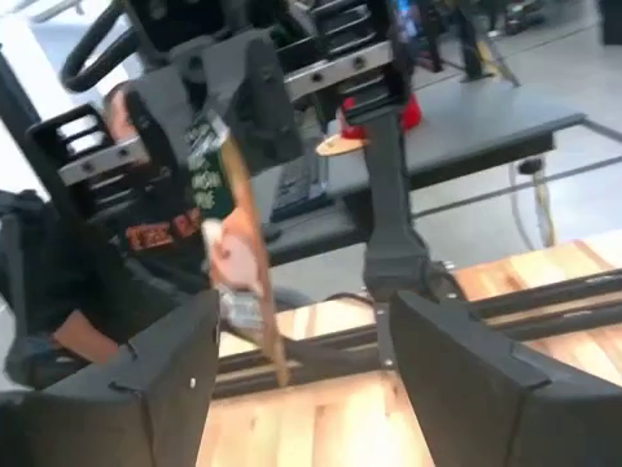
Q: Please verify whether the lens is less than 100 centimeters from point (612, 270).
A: Yep.
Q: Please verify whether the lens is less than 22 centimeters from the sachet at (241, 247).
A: Yep.
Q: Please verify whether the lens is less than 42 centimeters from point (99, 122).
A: Yep.
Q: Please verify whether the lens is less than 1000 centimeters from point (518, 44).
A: Yep.
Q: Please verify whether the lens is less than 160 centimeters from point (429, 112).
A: Yep.
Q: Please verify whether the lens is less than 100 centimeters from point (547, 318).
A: Yep.
